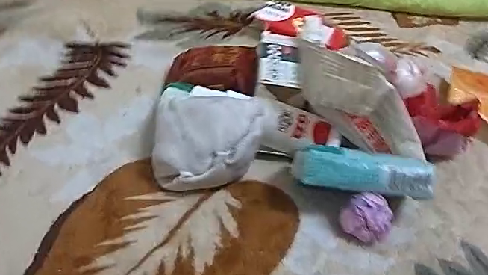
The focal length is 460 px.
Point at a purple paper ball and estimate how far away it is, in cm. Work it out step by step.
Pixel: (365, 219)
Edge pixels: (354, 240), (379, 195)
Size in pixels = √((379 - 354)² + (240 - 195)²) = 51 px
Actual size ≈ 2.7 cm
Depth = focal length · actual size / size in pixels = 460 · 2.7 / 51 = 24.4 cm
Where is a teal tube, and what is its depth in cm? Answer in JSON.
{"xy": [363, 172], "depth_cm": 22.7}
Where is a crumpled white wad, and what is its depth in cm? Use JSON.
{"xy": [207, 140], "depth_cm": 24.2}
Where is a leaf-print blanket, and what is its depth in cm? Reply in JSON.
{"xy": [142, 247], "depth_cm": 21.8}
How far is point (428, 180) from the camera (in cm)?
22.7
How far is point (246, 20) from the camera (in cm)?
49.6
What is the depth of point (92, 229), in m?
0.222
